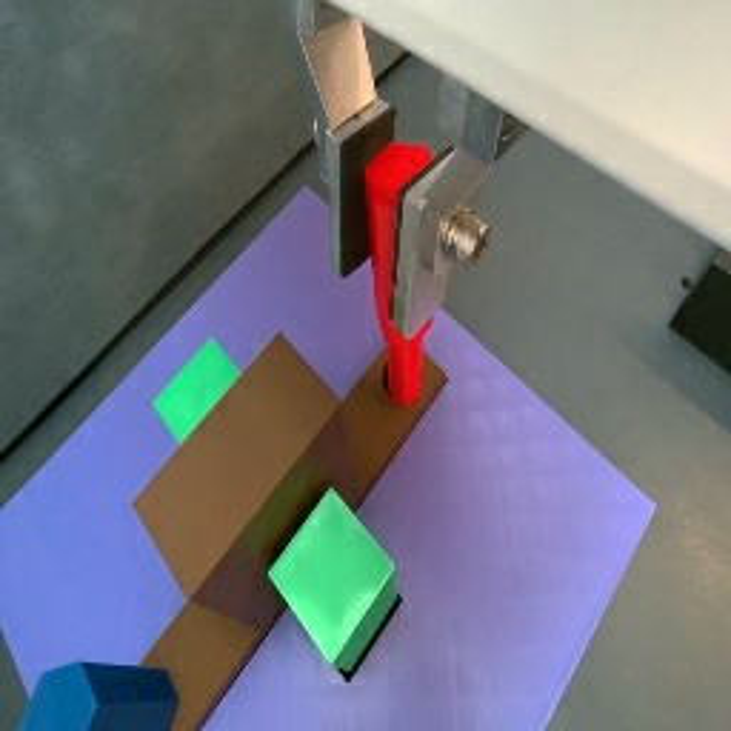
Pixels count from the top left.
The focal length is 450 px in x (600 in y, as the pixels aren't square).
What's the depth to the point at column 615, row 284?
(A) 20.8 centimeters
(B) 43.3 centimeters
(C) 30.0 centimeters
(C)

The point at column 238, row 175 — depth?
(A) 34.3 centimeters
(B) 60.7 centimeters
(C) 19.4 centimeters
(A)

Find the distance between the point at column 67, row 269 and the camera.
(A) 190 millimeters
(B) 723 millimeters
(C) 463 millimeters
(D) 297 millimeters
(D)

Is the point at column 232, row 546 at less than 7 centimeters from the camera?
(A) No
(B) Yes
(A)

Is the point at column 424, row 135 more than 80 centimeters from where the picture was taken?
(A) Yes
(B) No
(B)

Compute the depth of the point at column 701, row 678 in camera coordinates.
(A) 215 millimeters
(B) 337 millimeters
(A)

